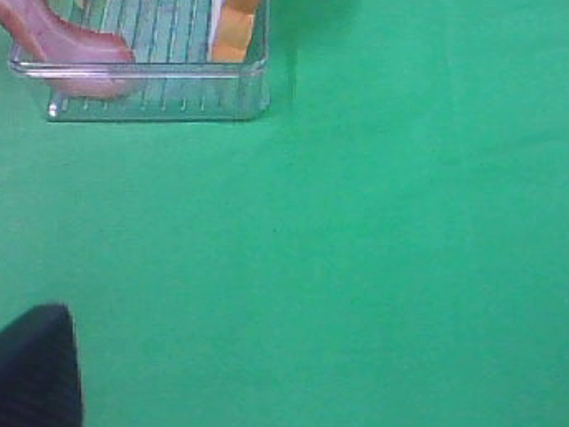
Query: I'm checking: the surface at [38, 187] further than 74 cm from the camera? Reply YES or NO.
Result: NO
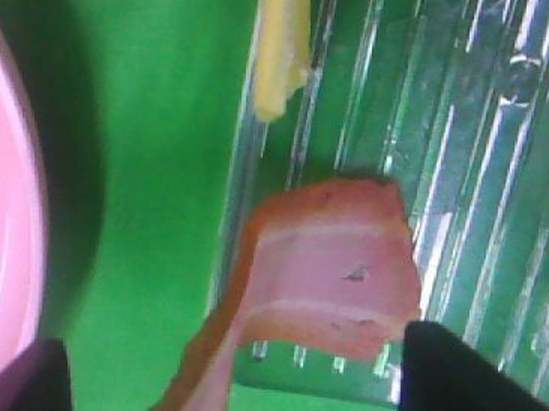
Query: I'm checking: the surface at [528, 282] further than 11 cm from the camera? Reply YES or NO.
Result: YES
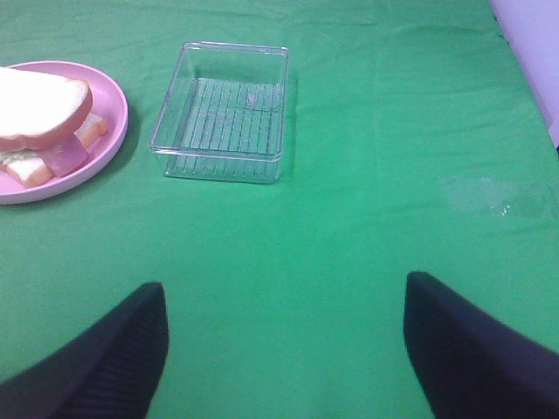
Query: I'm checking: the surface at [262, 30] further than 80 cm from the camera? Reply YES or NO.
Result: NO
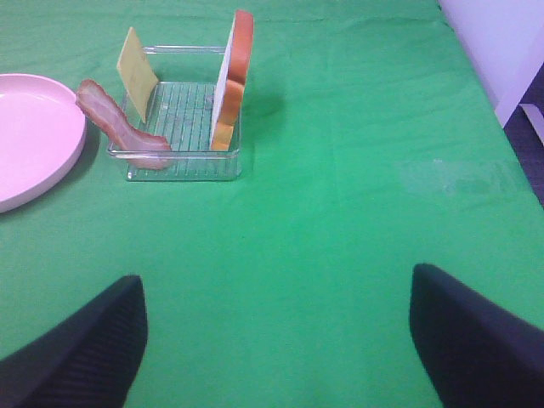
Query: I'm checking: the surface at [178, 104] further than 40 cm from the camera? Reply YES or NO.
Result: YES
